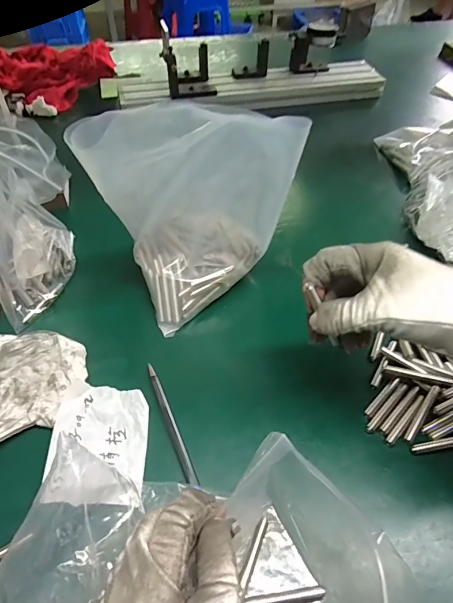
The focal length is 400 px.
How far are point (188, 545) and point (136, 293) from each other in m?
0.288

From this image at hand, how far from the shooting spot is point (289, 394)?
36.2 centimetres

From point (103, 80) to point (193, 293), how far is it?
617 millimetres

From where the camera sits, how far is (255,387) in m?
0.366

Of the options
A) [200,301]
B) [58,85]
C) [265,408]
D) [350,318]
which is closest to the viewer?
[350,318]

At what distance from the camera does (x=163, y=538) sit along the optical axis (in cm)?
20.5

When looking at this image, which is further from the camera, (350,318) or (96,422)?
(96,422)

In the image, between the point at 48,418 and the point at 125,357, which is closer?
the point at 48,418

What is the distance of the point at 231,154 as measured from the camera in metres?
0.320

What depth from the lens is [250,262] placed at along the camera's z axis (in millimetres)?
434

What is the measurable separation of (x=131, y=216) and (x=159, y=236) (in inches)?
1.54

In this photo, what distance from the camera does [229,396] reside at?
0.362 m

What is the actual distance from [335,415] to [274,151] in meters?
0.224

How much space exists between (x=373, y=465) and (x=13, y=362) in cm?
32.2

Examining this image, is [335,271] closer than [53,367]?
Yes

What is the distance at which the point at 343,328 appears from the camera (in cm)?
26.8

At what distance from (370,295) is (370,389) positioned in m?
0.135

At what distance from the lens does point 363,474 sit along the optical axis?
315 millimetres

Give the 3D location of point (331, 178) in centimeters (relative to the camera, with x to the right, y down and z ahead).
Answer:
(16.5, -19.4, 63.5)

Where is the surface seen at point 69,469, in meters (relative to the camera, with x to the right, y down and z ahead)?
(-0.120, 0.129, 0.308)

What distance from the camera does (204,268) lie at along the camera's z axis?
41.2cm

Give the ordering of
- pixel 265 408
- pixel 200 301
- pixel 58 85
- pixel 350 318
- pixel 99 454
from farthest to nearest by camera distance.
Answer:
pixel 58 85
pixel 200 301
pixel 265 408
pixel 99 454
pixel 350 318

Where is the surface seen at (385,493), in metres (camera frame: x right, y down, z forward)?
(0.120, 0.145, 0.303)
